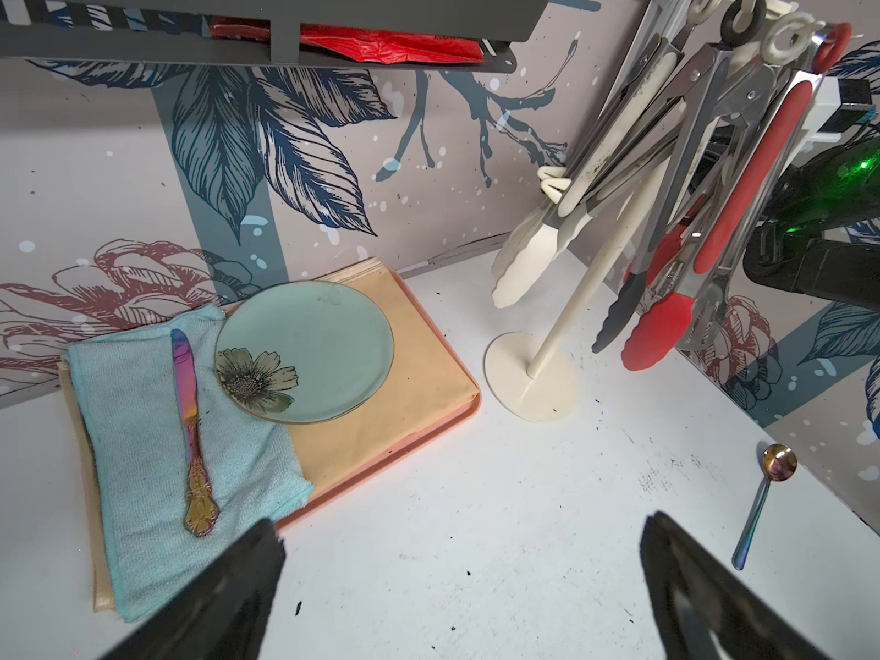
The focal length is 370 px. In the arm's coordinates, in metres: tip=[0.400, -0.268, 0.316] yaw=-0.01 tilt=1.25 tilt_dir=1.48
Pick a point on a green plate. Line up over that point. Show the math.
Green plate: pixel (306, 347)
Spot straight below the gripper: (372, 654)
Gap right in the image ≈ -0.123 m
Gap up in the image ≈ 0.269 m
Image right, in the arm's axes = (cos(yaw), sin(yaw)) = (cos(-0.01), sin(-0.01)) = (1.000, -0.010)
Image up, in the arm's axes = (-sin(yaw), cos(yaw)) = (0.010, 1.000)
Move = gap right × image right + gap up × image up = -0.123 × (1.000, -0.010) + 0.269 × (0.010, 1.000) = (-0.120, 0.270) m
New position = tip + move = (0.400, -0.268) + (-0.120, 0.270) = (0.280, 0.002) m
Length of the move = √((-0.120)² + 0.270²) = 0.295 m
Lined up already (within 0.02 m)? 0.295 ≥ 0.02, so no
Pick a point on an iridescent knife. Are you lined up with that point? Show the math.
Iridescent knife: pixel (203, 510)
Spot straight below the gripper: (372, 654)
Gap right in the image ≈ -0.163 m
Gap up in the image ≈ 0.089 m
Image right, in the arm's axes = (cos(yaw), sin(yaw)) = (cos(-0.01), sin(-0.01)) = (1.000, -0.010)
Image up, in the arm's axes = (-sin(yaw), cos(yaw)) = (0.010, 1.000)
Move = gap right × image right + gap up × image up = -0.163 × (1.000, -0.010) + 0.089 × (0.010, 1.000) = (-0.162, 0.091) m
New position = tip + move = (0.400, -0.268) + (-0.162, 0.091) = (0.238, -0.177) m
Length of the move = √((-0.162)² + 0.091²) = 0.186 m
Lined up (within 0.02 m)? 0.186 ≥ 0.02, so no
